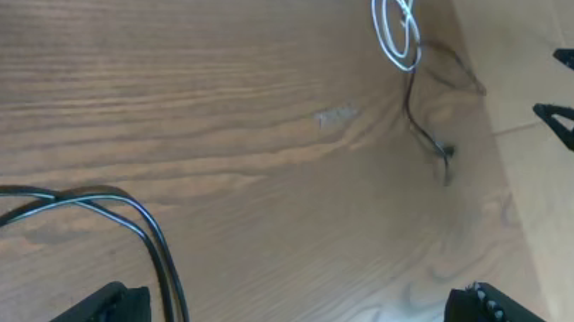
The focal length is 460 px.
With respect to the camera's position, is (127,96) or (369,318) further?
(369,318)

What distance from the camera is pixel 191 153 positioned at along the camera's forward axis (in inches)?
15.05

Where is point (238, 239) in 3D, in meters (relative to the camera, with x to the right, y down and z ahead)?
(-0.042, 0.067, 0.399)

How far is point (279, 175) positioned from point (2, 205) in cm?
23.7

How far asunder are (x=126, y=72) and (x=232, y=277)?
185mm

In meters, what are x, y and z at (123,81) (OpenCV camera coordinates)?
(-0.125, -0.061, 0.352)

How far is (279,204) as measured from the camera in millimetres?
442

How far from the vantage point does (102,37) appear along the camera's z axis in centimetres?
34.7

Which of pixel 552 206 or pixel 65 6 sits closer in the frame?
pixel 65 6

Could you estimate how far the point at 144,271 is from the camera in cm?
33.2

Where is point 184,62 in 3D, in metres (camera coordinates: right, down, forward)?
(-0.088, -0.085, 0.397)

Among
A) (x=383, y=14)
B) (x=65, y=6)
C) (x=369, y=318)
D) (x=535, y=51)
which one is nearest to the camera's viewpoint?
(x=65, y=6)

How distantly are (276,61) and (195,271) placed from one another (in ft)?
0.769

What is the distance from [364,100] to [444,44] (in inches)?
13.37

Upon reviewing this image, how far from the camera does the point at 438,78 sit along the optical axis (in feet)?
2.549

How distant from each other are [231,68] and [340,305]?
26.2cm

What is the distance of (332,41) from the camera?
1.861 ft

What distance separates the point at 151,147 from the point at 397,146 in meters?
0.372

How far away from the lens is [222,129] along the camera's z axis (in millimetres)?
411

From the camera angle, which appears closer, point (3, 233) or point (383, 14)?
point (3, 233)

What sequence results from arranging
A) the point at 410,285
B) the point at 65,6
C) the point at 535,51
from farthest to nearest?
the point at 535,51 > the point at 410,285 > the point at 65,6

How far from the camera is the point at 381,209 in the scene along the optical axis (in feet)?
1.853

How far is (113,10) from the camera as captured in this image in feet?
1.176
